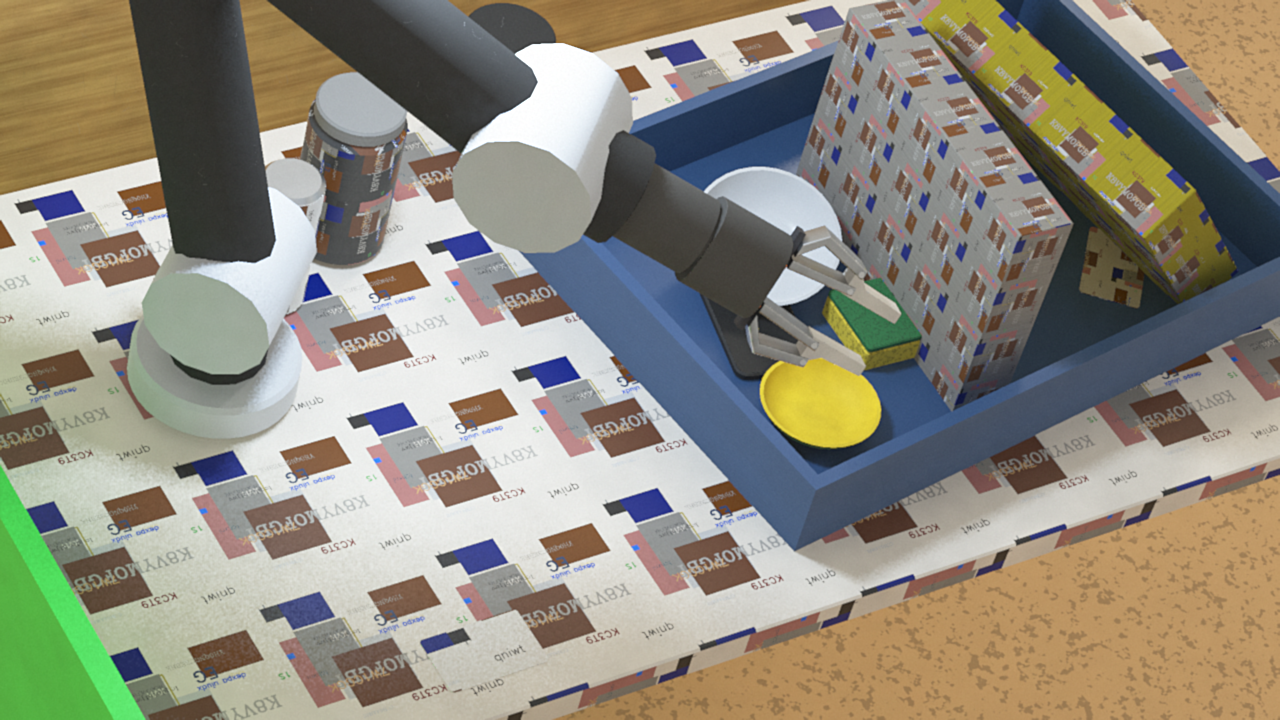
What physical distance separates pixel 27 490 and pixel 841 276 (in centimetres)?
64.8

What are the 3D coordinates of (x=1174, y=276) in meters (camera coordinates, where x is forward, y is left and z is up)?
(3.211, -0.452, 0.071)

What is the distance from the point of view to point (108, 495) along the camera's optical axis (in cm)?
291.3

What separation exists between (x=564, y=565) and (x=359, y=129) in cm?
38.7

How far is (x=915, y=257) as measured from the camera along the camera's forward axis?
3151 mm

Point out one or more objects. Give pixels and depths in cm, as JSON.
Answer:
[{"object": "box", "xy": [933, 199], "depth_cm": 310.6}, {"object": "bowl", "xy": [820, 404], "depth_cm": 312.4}]

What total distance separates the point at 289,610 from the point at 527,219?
0.39 meters

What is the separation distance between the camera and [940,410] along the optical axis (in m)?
3.15

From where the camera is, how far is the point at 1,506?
2694mm

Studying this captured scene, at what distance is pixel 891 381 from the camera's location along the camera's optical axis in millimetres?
3165

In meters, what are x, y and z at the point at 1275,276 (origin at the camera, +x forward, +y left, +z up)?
(3.252, -0.545, 0.072)

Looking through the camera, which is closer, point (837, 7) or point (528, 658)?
point (528, 658)

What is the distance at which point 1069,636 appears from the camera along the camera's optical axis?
405.0cm

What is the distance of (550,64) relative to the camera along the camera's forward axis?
2704 millimetres

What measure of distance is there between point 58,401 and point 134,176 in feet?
0.87

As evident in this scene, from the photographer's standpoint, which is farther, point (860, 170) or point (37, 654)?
point (860, 170)

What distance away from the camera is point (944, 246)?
10.194 ft
